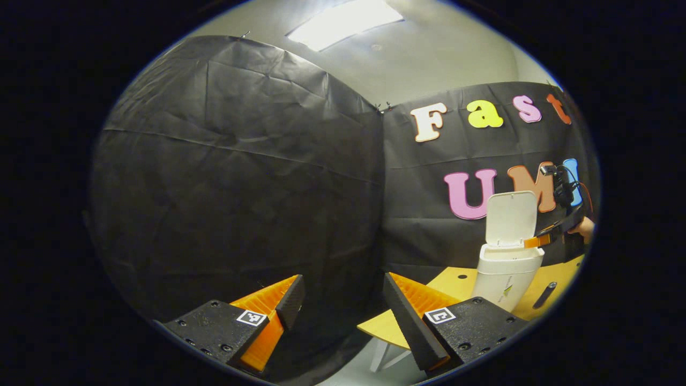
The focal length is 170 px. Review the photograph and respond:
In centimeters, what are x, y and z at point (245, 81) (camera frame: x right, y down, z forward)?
(-29.4, -38.8, 33.5)

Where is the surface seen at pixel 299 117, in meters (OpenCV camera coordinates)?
(-0.148, -0.305, 0.520)

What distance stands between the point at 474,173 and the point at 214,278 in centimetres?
116.4

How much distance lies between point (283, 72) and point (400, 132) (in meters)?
0.87

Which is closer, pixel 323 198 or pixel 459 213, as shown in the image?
pixel 323 198

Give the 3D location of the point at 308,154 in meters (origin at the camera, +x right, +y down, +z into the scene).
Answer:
(-0.115, -0.157, 0.557)

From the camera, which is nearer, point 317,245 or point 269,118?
point 269,118

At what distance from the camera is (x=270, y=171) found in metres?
0.44

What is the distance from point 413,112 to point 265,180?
42.14 inches

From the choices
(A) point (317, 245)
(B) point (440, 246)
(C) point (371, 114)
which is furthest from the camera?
(C) point (371, 114)

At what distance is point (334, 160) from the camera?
665mm

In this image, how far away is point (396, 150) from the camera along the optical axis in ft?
3.55

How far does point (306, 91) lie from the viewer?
0.54 metres

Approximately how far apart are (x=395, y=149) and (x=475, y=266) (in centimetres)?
100.5

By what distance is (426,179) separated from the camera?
938 mm

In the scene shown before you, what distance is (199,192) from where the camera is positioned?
275 millimetres

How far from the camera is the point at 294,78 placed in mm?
488

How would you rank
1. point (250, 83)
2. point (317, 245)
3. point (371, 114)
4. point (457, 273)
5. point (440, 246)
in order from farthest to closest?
point (371, 114), point (440, 246), point (457, 273), point (317, 245), point (250, 83)

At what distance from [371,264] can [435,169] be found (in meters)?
0.74

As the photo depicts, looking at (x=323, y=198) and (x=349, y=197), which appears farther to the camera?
(x=349, y=197)

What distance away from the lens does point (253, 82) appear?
35.9 cm

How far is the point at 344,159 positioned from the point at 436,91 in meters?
0.88

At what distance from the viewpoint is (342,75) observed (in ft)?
4.97
